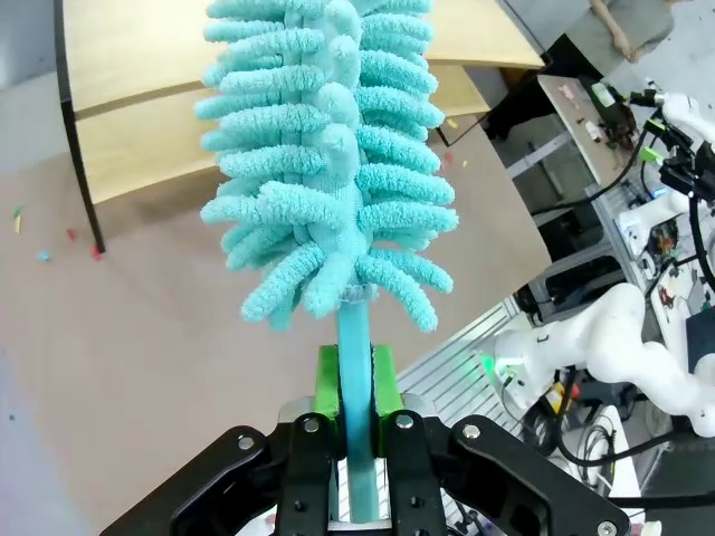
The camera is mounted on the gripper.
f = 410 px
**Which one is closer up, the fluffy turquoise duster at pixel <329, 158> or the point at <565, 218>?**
The fluffy turquoise duster at pixel <329, 158>

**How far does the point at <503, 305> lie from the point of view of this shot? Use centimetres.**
107.9 cm

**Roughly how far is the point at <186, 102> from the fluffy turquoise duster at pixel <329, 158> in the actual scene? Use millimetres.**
528 mm

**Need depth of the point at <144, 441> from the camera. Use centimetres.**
50.0 cm

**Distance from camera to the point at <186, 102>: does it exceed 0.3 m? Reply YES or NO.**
YES

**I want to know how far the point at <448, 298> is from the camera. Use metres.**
0.825 m

